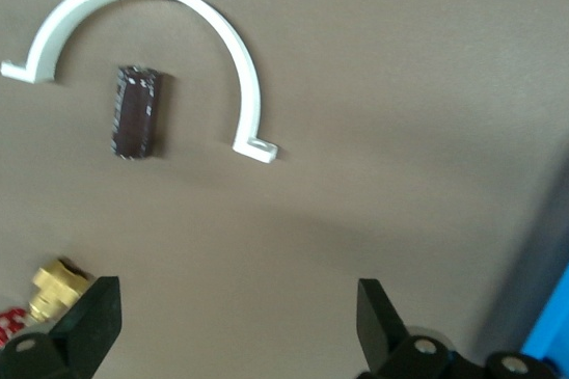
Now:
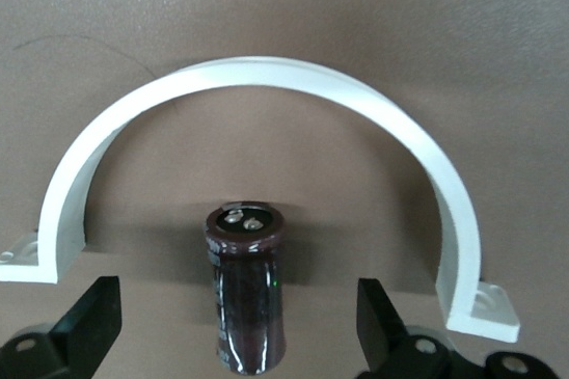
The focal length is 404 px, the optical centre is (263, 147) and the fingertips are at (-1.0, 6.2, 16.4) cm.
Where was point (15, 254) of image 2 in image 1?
[13, 62]
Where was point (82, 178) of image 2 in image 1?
[62, 27]
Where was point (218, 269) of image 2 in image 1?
[121, 89]
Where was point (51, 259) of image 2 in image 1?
[33, 68]
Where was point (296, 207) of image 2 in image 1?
[173, 75]
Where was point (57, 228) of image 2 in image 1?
[41, 52]
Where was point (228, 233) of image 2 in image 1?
[131, 70]
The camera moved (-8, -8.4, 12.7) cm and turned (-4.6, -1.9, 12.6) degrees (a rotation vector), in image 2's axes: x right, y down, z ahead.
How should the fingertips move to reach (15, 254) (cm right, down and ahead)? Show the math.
Same point in image 1: (13, 62)
Lens distortion: small
Corrected for the turn = (13, 62) rotated by (4.6, 1.9, -12.6) degrees = (12, 85)
Shift in y = 85 - 254 = -169 px
Pixels from centre = 85 - 147 = -62 px
Depth = (focal length * move down - pixels from centre * move ahead) / shift = (404 * (-8.4) - (-62) * 12.7) / (-169) = (-3393.6 - (-787.4)) / (-169) = -2606.2 / (-169) = 15.4 cm
Right of the camera = (x - centre x) * depth / focal length = (15 - 263) * 15.4 / 404 = -9.5 cm
Down from the camera = (y - centre y) * depth / focal length = (254 - 147) * 15.4 / 404 = 4.1 cm
From the fingertips = (right, down, depth) - fingertips = (-9.5, 4.1, 15.4) - (-1.0, 6.2, 16.4) = (-8.5, -2.1, -1.0) cm
Between the fingers? no
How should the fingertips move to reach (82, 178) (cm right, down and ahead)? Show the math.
Same point in image 1: (62, 27)
Lens distortion: small
Corrected for the turn = (62, 27) rotated by (4.6, 1.9, -12.6) degrees = (49, 40)
Shift in y = 40 - 178 = -138 px
Pixels from centre = 40 - 147 = -107 px
Depth = (focal length * move down - pixels from centre * move ahead) / shift = (404 * (-8.4) - (-107) * 12.7) / (-138) = (-3393.6 - (-1358.9)) / (-138) = -2034.7 / (-138) = 14.7 cm
Right of the camera = (x - centre x) * depth / focal length = (82 - 263) * 14.7 / 404 = -6.6 cm
Down from the camera = (y - centre y) * depth / focal length = (178 - 147) * 14.7 / 404 = 1.1 cm
From the fingertips = (right, down, depth) - fingertips = (-6.6, 1.1, 14.7) - (-1.0, 6.2, 16.4) = (-5.6, -5.1, -1.7) cm
Between the fingers? no
